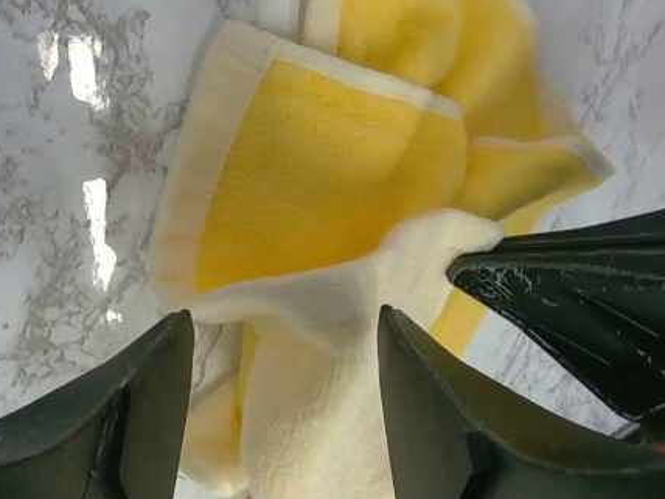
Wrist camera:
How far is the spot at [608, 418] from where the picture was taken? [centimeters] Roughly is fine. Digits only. 54
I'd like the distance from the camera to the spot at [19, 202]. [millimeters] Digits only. 158
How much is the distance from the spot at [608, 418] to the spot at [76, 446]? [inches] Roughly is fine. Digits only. 22
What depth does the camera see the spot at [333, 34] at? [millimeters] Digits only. 195
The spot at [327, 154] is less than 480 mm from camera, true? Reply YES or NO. YES
